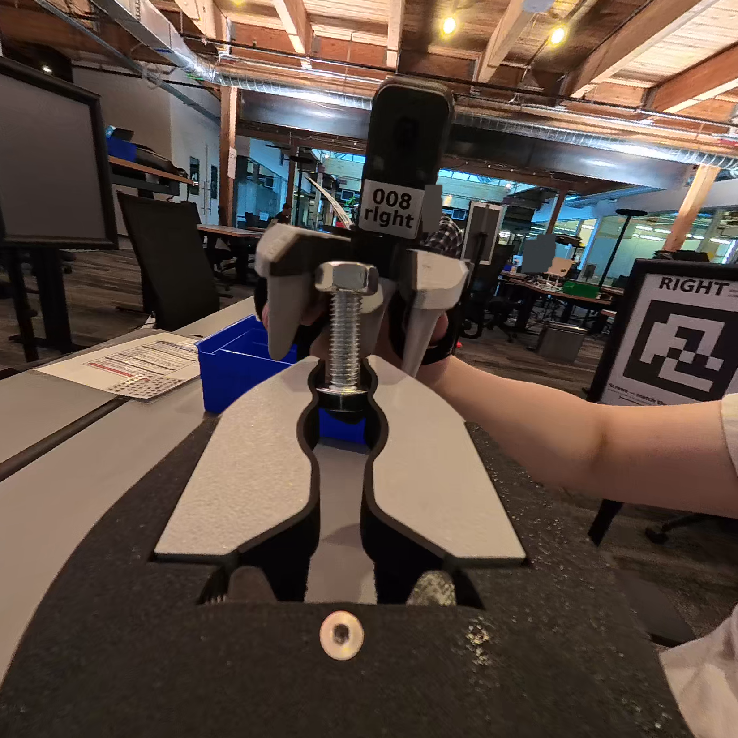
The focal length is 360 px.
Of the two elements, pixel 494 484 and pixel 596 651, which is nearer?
pixel 596 651

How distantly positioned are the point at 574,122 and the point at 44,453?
6740 mm

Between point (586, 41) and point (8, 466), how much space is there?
20.923 feet

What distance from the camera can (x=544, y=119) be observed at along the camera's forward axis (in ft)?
17.092

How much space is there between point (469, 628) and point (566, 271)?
564.7cm

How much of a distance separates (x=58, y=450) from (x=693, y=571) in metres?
2.064

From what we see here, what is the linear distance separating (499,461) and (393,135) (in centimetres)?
19.7

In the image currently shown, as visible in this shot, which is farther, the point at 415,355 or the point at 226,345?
the point at 226,345

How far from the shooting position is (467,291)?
212.2 centimetres

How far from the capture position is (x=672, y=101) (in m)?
5.017

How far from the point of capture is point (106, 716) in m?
0.038

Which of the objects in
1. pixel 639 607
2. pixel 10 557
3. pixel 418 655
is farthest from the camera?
pixel 639 607

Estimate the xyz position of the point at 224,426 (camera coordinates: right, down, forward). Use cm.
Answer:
(-3.7, 1.5, 8.9)

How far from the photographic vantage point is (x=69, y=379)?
0.509 meters

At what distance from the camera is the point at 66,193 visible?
72.9cm

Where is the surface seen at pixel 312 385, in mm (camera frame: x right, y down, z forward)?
(-18, 5, 110)

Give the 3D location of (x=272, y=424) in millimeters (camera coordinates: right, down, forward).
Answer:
(-25, 15, 91)

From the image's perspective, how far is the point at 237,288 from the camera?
16.051 feet

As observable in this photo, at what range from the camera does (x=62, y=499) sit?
309mm

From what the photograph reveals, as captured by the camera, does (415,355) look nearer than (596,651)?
No

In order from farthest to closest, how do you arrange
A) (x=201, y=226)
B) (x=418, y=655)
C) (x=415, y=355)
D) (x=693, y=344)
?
(x=201, y=226) → (x=693, y=344) → (x=415, y=355) → (x=418, y=655)

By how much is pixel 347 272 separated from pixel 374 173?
0.149m

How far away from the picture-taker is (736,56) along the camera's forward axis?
423.2cm
